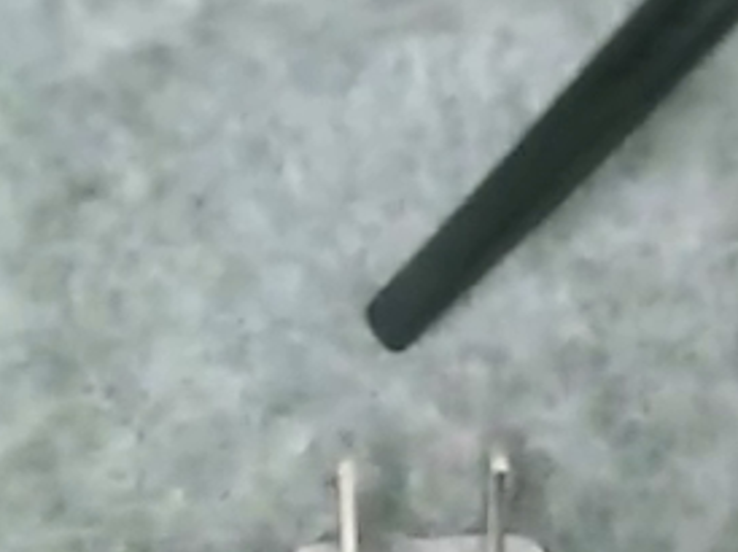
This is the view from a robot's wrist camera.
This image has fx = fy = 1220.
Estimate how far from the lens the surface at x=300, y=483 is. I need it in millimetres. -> Approx. 112mm.
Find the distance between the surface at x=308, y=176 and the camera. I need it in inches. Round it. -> Approx. 4in.
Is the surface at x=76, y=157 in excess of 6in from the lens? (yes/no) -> No.
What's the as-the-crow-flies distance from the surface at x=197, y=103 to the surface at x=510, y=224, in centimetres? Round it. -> Approx. 3cm.
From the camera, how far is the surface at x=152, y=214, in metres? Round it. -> Approx. 0.10m.
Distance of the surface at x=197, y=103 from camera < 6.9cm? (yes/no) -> No.
